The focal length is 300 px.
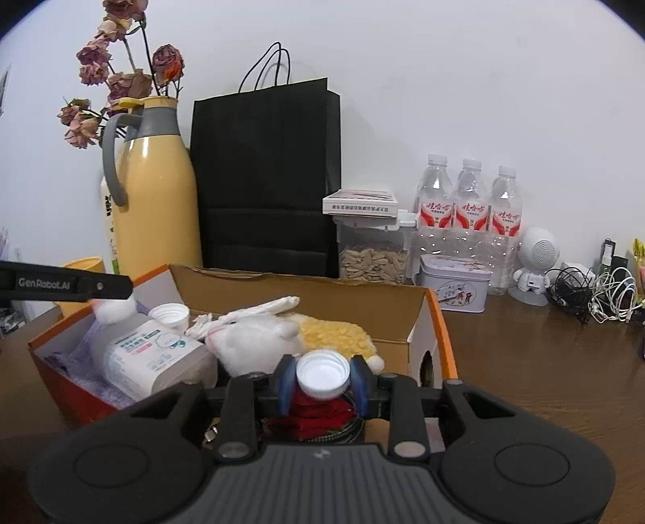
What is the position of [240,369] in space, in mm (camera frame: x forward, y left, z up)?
(176, 51, -48)

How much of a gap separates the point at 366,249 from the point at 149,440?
388 millimetres

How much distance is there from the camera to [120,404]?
0.13 m

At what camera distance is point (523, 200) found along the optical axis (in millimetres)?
438

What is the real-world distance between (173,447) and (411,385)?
70 millimetres

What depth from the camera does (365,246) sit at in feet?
1.36

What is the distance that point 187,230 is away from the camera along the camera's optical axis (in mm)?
391

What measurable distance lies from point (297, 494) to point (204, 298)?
351mm

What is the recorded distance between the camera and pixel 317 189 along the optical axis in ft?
1.33

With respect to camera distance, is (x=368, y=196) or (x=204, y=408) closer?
(x=204, y=408)

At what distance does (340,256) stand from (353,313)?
135mm

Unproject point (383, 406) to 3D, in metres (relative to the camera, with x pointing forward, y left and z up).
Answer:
(0.091, -0.019, -0.037)

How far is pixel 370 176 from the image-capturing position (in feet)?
1.64

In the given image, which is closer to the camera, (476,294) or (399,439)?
(399,439)

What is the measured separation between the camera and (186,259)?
15.63 inches

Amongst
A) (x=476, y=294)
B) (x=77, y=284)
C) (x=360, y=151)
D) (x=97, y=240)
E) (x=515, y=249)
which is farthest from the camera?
(x=97, y=240)

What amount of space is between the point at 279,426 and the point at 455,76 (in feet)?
1.87

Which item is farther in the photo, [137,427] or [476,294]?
[476,294]

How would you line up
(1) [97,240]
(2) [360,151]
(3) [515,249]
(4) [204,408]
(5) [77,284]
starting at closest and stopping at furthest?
(4) [204,408] < (5) [77,284] < (3) [515,249] < (2) [360,151] < (1) [97,240]

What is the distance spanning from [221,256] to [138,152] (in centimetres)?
22.8

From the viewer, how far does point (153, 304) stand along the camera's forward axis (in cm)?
32.3

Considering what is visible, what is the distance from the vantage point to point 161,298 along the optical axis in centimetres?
33.8

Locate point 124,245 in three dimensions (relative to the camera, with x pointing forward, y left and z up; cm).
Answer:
(35.0, 27.8, 6.3)
